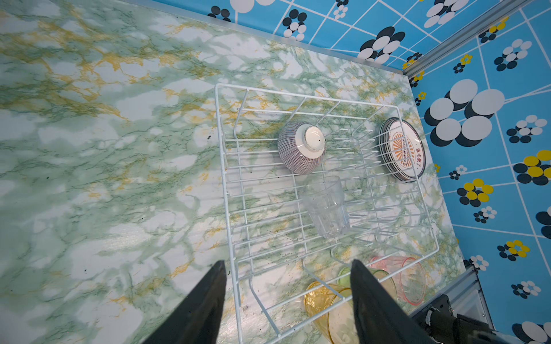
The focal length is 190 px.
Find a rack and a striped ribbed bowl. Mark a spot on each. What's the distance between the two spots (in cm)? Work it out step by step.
Rack: at (280, 251), depth ≈ 38.5 cm
Striped ribbed bowl: at (301, 140), depth ≈ 38.3 cm
Offset in the image plane ≈ 21.2 cm
Depth offset = 38.5 - 38.3 = 0.2 cm
Total distance = √(offset in the image plane² + depth offset²) = √(21.2² + 0.2²) = 21.2 cm
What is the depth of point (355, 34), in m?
0.604
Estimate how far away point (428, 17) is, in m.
0.592
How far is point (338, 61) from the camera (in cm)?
61.2
